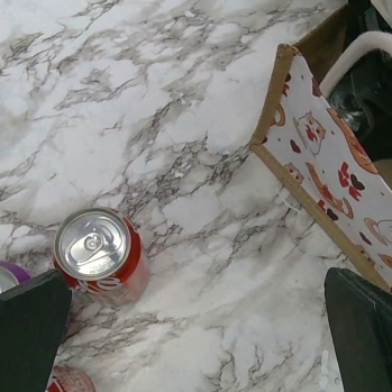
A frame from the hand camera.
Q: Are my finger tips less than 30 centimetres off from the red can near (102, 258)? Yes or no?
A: Yes
